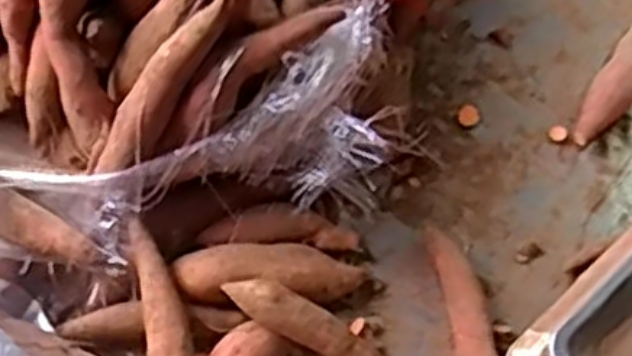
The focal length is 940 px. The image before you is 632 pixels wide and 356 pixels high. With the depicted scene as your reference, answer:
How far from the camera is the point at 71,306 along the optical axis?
64.3 cm

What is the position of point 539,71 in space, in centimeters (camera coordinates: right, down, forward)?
(17.1, -8.1, 74.8)

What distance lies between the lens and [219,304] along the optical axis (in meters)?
0.624

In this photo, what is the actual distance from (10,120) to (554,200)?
15.70 inches

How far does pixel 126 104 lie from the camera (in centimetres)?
59.0

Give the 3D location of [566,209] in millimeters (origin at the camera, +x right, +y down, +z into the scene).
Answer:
(179, 23, 696)

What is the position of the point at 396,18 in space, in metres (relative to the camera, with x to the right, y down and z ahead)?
(0.061, -0.122, 0.744)

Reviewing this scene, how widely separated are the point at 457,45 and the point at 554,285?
209 millimetres

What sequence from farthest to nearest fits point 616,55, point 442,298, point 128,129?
point 616,55
point 442,298
point 128,129

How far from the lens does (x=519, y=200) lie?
0.698 metres

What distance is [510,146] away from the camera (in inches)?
28.27

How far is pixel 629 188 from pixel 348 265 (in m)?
0.218

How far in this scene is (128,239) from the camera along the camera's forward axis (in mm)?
621

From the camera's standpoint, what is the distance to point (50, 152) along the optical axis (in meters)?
0.667

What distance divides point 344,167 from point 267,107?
0.207 feet

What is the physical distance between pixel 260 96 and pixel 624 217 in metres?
0.283

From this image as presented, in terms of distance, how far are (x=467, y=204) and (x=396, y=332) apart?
11.2 cm

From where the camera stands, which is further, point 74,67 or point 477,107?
point 477,107

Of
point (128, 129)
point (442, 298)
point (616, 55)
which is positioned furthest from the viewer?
point (616, 55)

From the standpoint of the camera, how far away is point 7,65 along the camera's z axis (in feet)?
2.125

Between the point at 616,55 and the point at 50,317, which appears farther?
the point at 616,55

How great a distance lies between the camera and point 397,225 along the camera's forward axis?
0.683 metres

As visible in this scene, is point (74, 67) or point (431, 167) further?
point (431, 167)
